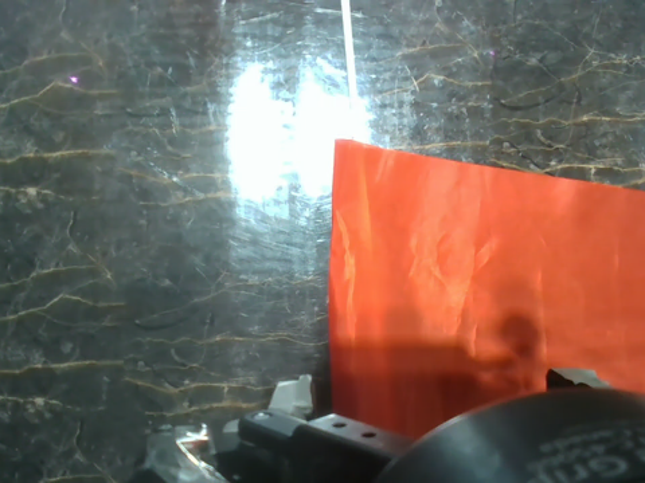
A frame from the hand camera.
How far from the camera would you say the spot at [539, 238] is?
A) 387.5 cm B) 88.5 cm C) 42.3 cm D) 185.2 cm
C
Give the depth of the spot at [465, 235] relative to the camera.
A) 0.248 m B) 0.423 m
B
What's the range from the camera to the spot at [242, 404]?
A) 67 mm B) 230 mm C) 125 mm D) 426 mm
D
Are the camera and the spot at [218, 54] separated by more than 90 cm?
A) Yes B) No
B
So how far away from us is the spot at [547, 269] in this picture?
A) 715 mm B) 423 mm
B
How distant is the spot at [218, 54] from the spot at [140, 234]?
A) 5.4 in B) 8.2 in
A
